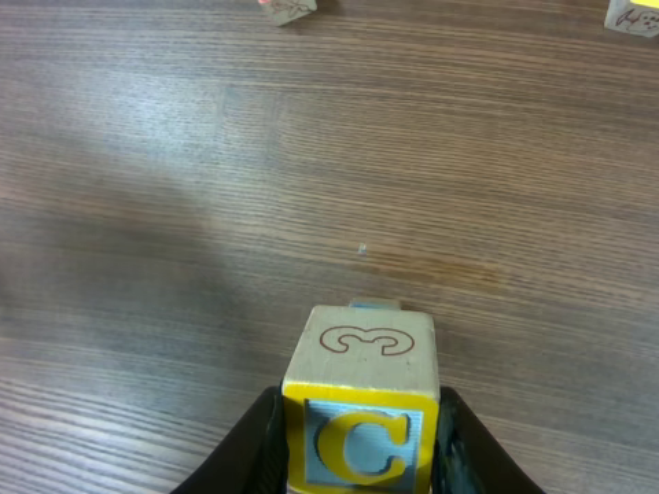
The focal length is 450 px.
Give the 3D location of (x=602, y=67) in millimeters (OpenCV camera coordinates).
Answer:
(162, -107, 251)

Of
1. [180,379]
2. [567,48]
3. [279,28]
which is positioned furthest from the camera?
[180,379]

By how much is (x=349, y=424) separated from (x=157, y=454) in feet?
0.90

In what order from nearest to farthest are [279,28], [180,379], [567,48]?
[567,48] → [279,28] → [180,379]

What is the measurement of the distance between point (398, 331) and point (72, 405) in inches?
11.91

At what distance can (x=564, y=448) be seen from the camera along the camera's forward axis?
0.864ft

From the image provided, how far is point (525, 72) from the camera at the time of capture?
25.9cm

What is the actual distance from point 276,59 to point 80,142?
5.66 inches

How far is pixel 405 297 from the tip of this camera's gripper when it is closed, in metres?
0.19

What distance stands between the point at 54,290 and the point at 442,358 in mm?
265

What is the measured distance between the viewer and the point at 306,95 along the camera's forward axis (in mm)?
282

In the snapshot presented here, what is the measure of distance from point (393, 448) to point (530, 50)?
257 mm

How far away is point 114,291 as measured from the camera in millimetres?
309

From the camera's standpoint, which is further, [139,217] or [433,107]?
[139,217]

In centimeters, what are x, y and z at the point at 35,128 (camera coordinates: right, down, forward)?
(-19.8, -8.0, 31.4)

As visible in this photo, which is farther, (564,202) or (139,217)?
(139,217)

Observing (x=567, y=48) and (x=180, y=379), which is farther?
(x=180, y=379)

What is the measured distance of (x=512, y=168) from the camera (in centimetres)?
26.2

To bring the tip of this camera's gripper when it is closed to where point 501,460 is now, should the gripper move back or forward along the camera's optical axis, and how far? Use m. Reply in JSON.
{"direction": "back", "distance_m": 0.032}

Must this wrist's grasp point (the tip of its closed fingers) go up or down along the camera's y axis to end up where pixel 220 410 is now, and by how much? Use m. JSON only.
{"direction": "down", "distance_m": 0.074}

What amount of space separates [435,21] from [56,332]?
32.3 cm

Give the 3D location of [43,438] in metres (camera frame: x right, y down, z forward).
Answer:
(-0.198, 0.133, 0.323)

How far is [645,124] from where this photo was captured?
0.25 m

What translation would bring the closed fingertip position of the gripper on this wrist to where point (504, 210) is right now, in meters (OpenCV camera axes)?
(0.100, -0.057, 0.169)

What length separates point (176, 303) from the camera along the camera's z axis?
302mm

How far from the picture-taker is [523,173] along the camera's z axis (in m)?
0.26

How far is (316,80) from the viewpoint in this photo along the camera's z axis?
28.1 centimetres
